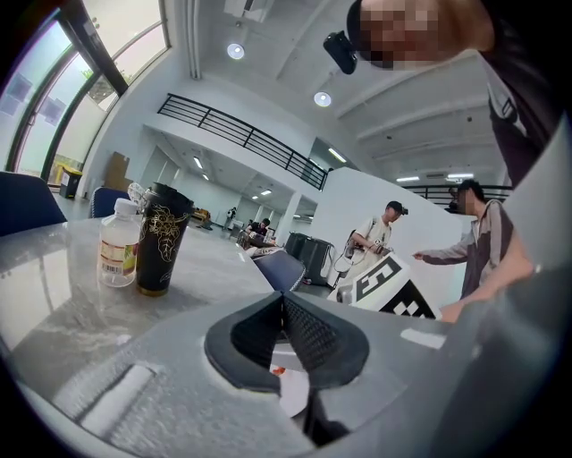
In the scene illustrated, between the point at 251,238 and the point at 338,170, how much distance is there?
3837 millimetres

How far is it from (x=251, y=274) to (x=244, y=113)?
5.036 m

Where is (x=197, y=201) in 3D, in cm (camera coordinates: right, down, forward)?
(-515.6, -152.4, 719.8)

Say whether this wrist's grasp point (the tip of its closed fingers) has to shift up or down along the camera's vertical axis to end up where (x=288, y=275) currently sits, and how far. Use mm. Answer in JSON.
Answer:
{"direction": "down", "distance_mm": 162}

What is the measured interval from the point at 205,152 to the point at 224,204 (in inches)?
167.33

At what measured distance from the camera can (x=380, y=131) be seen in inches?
163.36

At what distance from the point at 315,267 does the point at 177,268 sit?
303.7 cm

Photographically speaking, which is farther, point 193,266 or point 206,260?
point 206,260

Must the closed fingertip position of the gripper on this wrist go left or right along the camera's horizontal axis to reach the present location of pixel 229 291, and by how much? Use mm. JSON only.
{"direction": "left", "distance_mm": 154}

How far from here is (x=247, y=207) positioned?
8.116 meters

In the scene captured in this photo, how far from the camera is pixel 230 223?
7491mm

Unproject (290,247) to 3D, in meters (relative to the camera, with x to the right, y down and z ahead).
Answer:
(0.189, 0.594, 3.943)

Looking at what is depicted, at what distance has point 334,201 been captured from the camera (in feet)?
12.954

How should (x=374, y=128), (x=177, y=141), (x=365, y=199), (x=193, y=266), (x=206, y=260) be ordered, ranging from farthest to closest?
(x=374, y=128) → (x=177, y=141) → (x=365, y=199) → (x=206, y=260) → (x=193, y=266)

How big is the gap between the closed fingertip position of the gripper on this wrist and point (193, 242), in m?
0.633

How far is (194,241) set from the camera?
0.594 m

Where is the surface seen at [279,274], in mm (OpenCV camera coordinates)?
(-20, 221, 614)

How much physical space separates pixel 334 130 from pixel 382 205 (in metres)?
4.168

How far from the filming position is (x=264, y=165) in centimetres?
387.1

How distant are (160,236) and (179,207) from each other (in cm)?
6.2

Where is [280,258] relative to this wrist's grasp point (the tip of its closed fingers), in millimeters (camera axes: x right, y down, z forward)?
(-27, 117, 623)

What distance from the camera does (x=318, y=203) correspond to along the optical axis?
4.647 m

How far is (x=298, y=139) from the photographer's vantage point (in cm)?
431.3

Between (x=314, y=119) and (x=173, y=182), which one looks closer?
(x=314, y=119)

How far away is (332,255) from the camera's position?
3172 mm

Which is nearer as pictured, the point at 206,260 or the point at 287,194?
the point at 206,260

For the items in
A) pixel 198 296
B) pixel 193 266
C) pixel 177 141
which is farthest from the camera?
pixel 177 141
